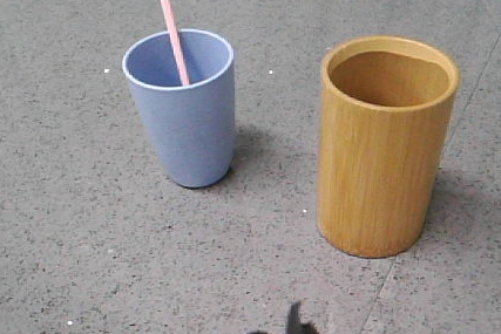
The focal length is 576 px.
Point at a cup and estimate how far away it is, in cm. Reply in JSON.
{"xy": [183, 107], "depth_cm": 39.5}
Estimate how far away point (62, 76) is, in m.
0.593
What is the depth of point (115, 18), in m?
0.674
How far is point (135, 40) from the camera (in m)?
0.638
